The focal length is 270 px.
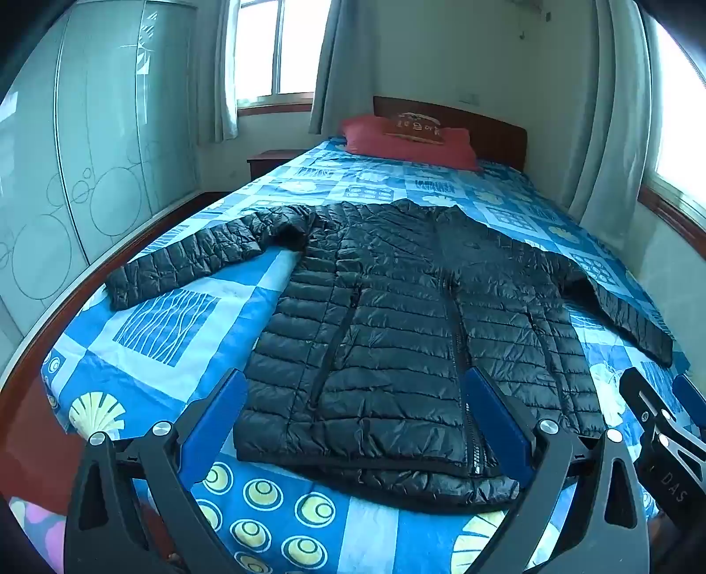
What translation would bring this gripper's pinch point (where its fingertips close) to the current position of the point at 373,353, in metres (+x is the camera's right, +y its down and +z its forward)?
(0.022, 0.031, 0.172)

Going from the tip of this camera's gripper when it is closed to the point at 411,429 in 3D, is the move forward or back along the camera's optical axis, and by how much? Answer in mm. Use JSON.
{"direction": "forward", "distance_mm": 84}

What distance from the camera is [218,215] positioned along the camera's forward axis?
62.3 cm

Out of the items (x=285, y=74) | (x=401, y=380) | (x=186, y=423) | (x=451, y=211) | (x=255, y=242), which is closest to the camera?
(x=186, y=423)

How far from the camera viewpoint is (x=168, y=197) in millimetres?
1758

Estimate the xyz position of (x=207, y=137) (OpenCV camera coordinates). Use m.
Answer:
(-1.259, -1.355, 1.768)

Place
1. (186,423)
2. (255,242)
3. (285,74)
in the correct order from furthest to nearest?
(285,74) > (255,242) > (186,423)

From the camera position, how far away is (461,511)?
0.168 m

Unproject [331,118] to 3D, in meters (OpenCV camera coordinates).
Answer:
(-0.159, -1.222, 1.565)

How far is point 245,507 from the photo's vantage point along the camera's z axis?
0.165 m

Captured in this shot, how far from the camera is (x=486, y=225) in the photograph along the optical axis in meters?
0.649

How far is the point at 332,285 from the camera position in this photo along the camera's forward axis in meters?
0.396

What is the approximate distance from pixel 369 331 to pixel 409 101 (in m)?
1.812

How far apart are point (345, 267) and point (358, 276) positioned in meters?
0.030

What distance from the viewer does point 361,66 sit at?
1.314m

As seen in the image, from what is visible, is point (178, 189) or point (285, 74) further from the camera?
point (178, 189)

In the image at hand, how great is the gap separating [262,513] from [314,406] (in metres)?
0.118

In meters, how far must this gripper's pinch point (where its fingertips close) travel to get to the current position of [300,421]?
0.136

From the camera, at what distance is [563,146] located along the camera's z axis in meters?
0.938

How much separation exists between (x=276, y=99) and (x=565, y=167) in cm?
207.2

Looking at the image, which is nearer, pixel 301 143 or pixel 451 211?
pixel 451 211

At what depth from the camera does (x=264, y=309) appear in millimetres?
373

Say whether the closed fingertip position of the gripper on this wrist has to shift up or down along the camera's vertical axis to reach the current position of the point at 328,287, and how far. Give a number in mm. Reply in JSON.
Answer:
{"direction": "up", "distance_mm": 48}

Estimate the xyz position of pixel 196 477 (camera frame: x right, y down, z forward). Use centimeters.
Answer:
(-4.8, 5.5, 5.8)

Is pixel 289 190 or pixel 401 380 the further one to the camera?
pixel 289 190

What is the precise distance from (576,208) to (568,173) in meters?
0.189

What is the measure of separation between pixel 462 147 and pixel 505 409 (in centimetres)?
168.3
